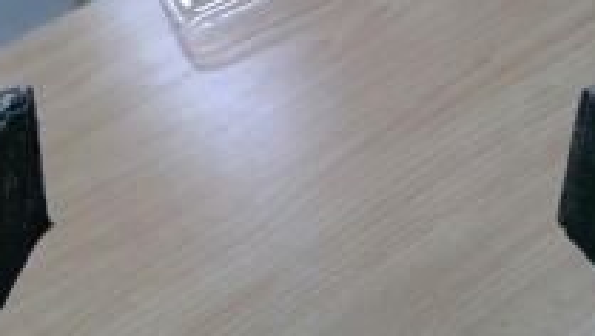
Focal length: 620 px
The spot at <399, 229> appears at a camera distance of 300 mm.
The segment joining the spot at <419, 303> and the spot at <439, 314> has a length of 10 mm.
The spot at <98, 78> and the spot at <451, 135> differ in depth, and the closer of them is the spot at <451, 135>.
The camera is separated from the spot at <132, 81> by 461 mm.
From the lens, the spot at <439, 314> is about 265 mm away.
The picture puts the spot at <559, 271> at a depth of 265 mm.
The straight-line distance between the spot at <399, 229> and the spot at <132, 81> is 255 mm.
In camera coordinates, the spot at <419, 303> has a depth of 271 mm.
